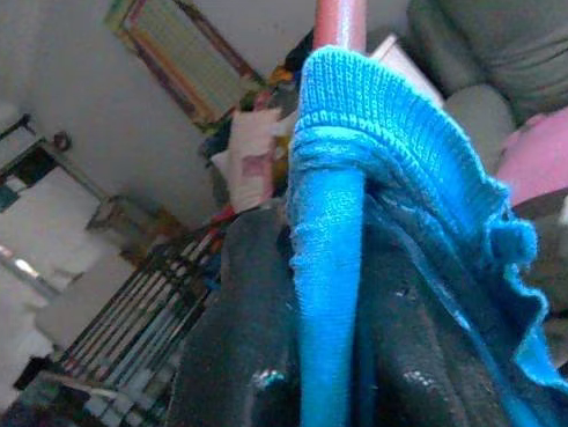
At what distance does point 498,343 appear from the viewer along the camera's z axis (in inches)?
3.25

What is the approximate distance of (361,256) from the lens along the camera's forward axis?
0.08 metres

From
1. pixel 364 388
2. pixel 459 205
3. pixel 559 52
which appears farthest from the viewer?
pixel 559 52

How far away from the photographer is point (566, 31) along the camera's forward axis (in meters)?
1.09

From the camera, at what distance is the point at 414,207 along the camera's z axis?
0.271ft

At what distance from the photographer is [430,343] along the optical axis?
0.06m

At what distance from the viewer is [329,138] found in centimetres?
7.4

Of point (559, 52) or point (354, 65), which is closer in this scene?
point (354, 65)

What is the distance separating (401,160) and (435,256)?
0.062 ft

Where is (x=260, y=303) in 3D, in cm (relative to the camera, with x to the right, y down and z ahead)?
(-0.3, 1.2, 6.3)

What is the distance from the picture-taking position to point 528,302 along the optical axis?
79 millimetres

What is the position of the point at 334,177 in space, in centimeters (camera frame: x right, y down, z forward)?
(0.8, -0.6, 7.4)

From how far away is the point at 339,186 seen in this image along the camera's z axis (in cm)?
7.4

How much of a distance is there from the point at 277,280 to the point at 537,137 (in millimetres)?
1174

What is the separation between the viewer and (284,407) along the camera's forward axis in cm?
5.5

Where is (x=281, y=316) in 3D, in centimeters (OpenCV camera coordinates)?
(0.0, 1.4, 6.2)

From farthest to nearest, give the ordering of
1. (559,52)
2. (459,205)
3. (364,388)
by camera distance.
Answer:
(559,52), (459,205), (364,388)

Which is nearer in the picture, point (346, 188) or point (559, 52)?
point (346, 188)

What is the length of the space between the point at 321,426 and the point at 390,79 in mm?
53

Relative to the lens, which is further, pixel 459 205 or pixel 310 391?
pixel 459 205

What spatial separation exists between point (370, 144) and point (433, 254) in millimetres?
24

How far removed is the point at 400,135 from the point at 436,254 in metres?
0.02

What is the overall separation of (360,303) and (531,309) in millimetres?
33
